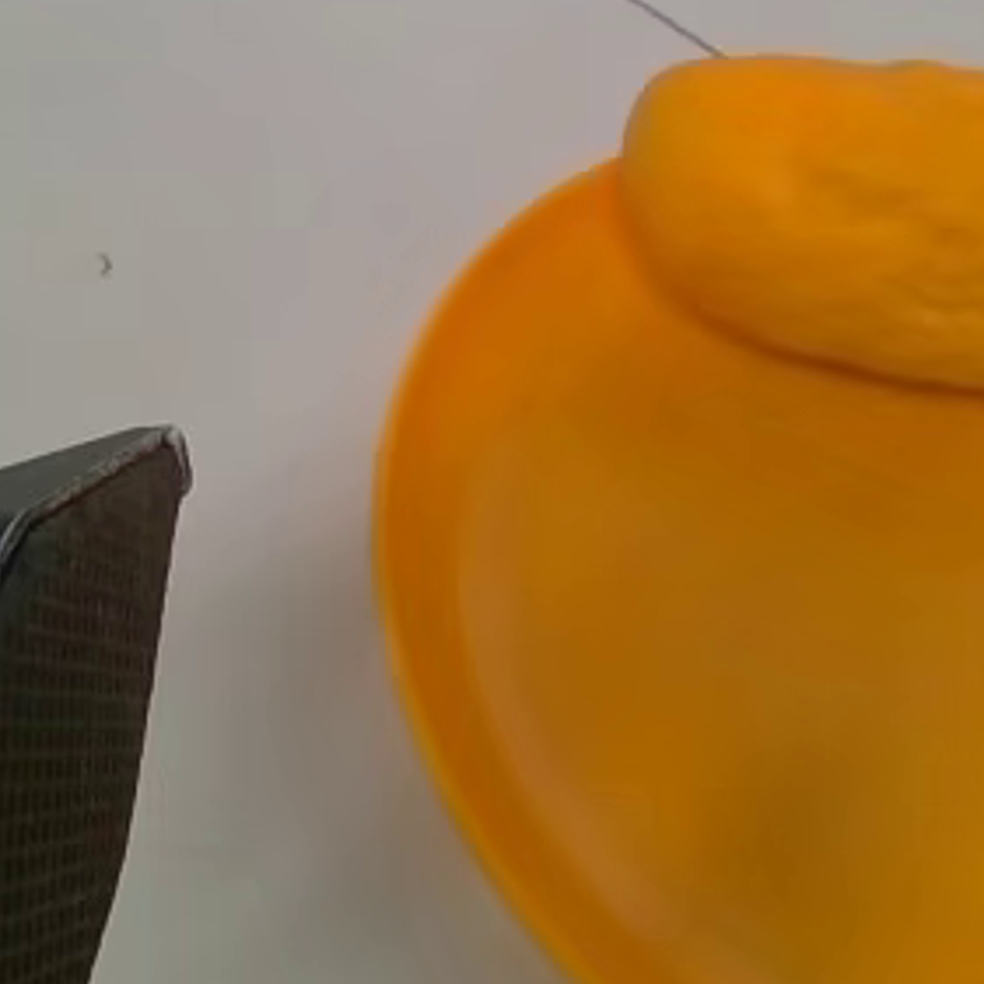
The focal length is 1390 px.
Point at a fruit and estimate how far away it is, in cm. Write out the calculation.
Pixel: (950, 222)
Endpoints: (935, 385), (978, 73)
Apparent size = √((978 − 935)² + (385 − 73)²) = 315 px
Real size ≈ 5.5 cm
Distance from the camera = focal length × real size ÷ apparent size = 1390 × 5.5 ÷ 315 = 24.3 cm
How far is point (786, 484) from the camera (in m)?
0.245
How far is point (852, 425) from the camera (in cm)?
25.4
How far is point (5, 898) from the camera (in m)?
0.069
